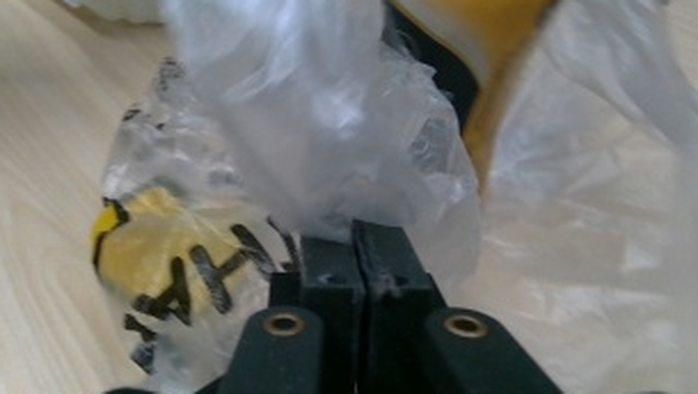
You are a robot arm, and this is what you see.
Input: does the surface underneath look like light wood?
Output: yes, it does
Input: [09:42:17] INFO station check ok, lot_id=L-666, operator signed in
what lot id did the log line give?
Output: L-666
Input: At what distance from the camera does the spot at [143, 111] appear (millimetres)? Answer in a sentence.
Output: From the viewpoint of this photo, the spot at [143, 111] is 248 mm away.
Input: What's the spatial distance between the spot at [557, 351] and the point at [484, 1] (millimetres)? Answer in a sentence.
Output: Between the spot at [557, 351] and the point at [484, 1], the distance is 140 mm.
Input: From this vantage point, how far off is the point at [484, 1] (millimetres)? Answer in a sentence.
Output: The point at [484, 1] has a depth from the camera of 146 mm.
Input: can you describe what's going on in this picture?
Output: a dark gripper is reaching in among some crinkly, see-through plastic on a pale wood-look surface. the plastic on the left has black lettering and a yellow patch on it, and there's something orange-yellow and black behind it near the top. more whitish plastic is spread out on the right.
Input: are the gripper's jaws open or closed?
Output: they're closed, or very nearly so.
